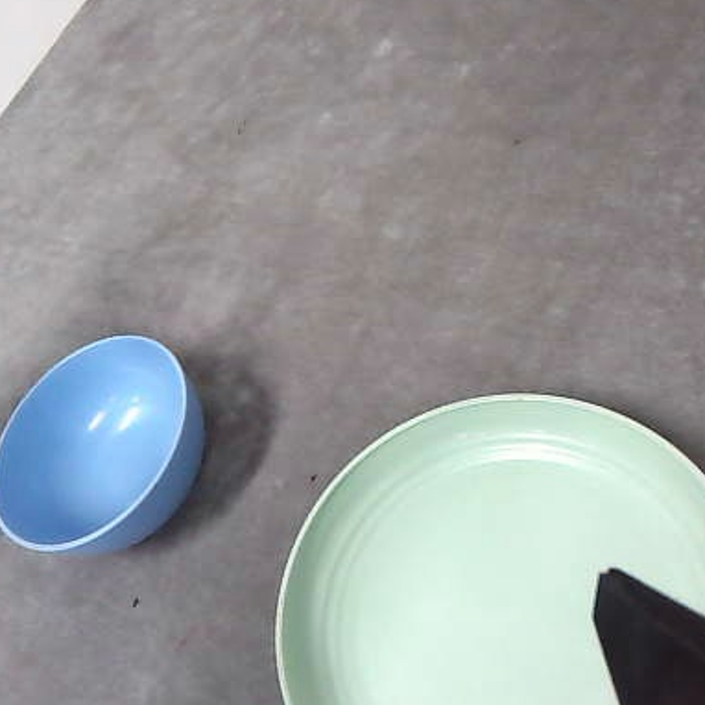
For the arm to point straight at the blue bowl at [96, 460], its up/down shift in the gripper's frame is 154 millimeters down.
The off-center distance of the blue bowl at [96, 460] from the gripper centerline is 122 millimeters left.
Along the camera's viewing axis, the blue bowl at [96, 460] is 524 millimeters out.
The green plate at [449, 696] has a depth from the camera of 356 millimeters.
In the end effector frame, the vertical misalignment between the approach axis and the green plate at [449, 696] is 176 millimeters down.
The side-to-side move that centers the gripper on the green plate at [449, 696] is 67 millimeters right.
